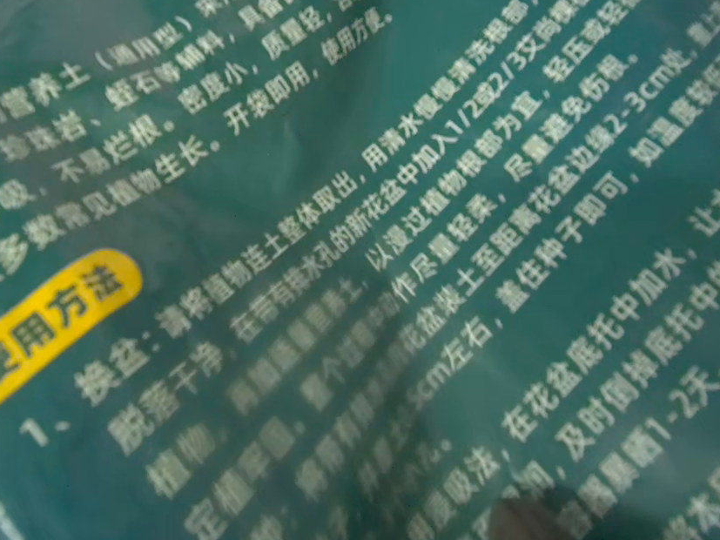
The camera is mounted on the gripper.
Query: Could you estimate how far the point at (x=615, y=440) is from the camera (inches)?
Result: Roughly 3.5 in
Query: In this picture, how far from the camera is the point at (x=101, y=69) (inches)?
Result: Roughly 3.2 in
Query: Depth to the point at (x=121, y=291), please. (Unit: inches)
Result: Roughly 2.6 in
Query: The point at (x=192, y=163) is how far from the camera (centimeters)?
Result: Roughly 8.5 cm
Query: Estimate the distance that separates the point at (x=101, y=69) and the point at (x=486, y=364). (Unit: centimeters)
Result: Roughly 7.1 cm
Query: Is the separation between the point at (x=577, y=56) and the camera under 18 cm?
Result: Yes
